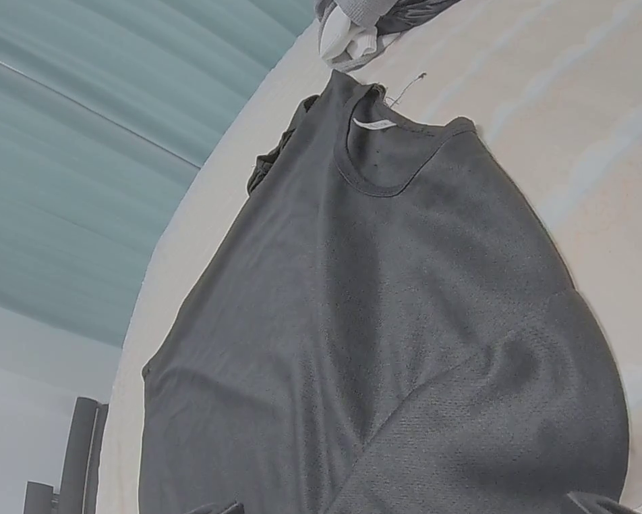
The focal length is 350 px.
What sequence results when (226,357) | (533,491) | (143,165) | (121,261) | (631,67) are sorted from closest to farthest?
(533,491)
(631,67)
(226,357)
(143,165)
(121,261)

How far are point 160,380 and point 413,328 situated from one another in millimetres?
498

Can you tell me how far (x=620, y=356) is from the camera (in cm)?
8.1

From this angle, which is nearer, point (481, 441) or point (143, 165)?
point (481, 441)

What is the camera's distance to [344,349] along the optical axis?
192 mm

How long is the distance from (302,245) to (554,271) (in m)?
0.21

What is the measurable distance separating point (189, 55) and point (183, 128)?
13.47 inches

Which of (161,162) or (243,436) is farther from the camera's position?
(161,162)

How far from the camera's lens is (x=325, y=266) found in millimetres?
241

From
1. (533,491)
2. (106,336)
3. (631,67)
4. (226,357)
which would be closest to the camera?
(533,491)

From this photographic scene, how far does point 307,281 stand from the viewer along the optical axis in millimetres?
265

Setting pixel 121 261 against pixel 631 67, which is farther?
pixel 121 261

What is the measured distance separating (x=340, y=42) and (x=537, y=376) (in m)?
0.44

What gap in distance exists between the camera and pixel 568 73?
153 mm

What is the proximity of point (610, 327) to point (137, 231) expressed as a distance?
7.303 ft

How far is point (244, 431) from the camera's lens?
0.25 m

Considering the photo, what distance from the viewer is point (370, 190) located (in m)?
0.25

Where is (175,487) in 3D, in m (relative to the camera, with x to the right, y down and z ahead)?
(-0.175, 0.245, 0.332)

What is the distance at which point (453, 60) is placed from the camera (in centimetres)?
26.0

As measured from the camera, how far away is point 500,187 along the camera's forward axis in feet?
0.50

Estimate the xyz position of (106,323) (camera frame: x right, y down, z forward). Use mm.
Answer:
(-1573, 418, 2384)

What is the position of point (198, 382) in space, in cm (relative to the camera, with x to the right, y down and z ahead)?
(-14.3, 13.5, 37.7)

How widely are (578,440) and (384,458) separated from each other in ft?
0.28
